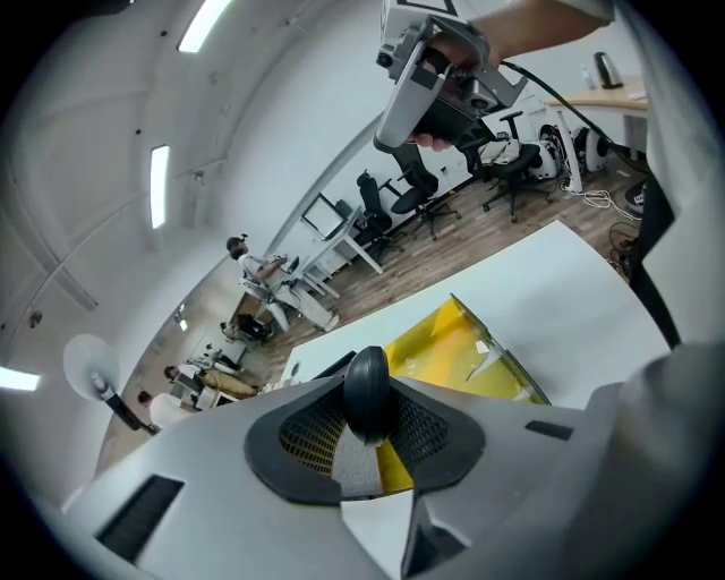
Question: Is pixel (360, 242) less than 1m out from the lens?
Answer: Nope

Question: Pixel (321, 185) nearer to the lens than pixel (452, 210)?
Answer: Nope

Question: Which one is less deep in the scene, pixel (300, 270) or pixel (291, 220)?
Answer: pixel (300, 270)

